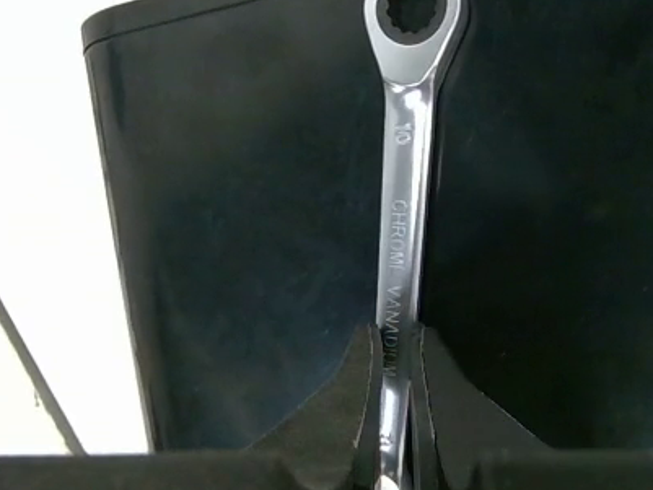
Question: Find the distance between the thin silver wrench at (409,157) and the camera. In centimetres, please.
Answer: 13.3 centimetres

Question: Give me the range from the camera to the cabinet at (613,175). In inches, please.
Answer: 5.0 inches

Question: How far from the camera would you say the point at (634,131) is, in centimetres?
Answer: 12.5 centimetres

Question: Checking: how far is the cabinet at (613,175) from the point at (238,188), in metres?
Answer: 0.091 metres

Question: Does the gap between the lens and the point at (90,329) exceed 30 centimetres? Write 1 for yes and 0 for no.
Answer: 1

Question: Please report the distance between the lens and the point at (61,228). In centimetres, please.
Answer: 44.3 centimetres

